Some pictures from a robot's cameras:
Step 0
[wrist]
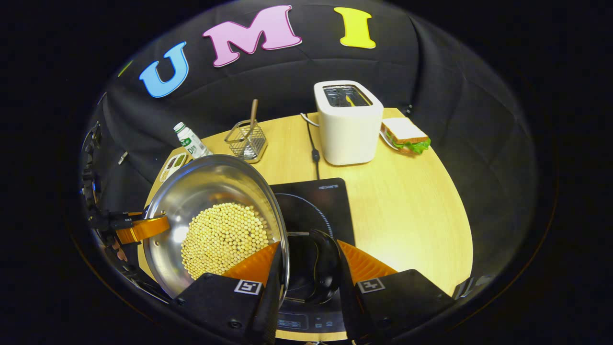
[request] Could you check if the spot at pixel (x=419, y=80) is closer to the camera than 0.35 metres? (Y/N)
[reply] N
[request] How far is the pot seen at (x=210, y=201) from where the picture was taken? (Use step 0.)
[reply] 0.211 metres
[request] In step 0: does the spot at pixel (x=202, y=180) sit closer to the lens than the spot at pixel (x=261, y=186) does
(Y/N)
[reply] N
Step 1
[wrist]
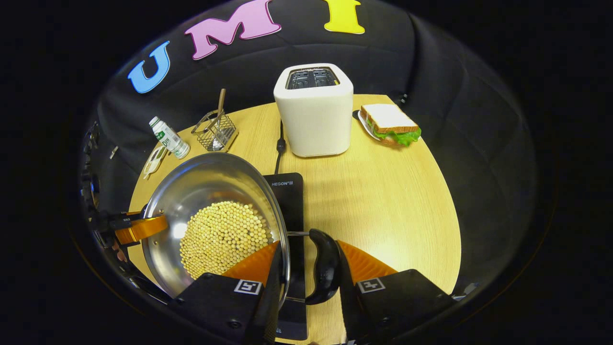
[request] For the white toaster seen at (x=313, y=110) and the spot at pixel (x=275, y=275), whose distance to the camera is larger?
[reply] the white toaster seen at (x=313, y=110)
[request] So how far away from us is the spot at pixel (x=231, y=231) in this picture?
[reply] 0.185 metres
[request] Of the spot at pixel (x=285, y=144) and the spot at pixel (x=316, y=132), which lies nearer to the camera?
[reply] the spot at pixel (x=316, y=132)
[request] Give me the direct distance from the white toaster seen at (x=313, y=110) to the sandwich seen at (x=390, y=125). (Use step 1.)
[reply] 0.168 metres
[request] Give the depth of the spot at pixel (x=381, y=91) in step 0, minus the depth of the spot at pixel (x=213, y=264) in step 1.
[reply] 0.434 metres
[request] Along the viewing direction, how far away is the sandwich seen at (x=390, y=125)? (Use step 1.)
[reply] 0.262 metres
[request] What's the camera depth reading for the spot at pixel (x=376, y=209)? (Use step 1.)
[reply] 0.232 metres
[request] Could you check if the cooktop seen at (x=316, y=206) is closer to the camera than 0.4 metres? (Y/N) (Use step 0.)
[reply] Y
